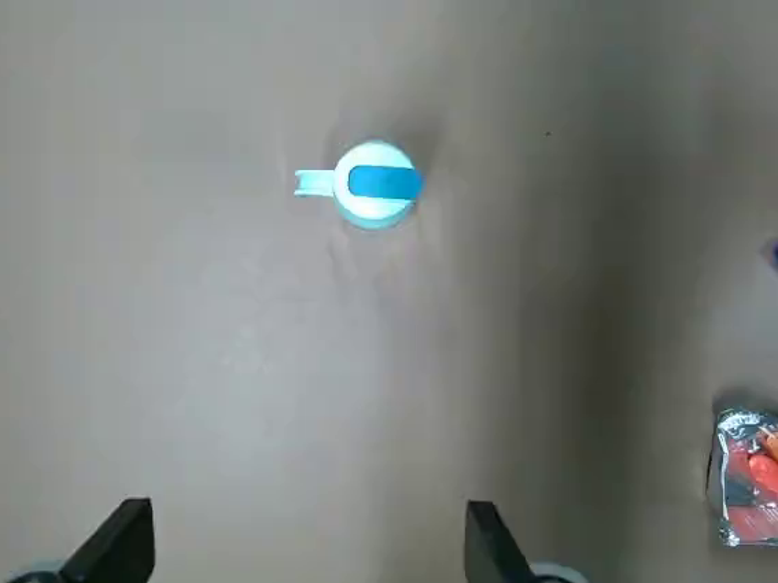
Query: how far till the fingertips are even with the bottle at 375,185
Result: Still 25 centimetres.
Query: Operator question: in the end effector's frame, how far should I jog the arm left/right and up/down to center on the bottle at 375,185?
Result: It's 3 centimetres to the right and 13 centimetres up in the gripper's frame.
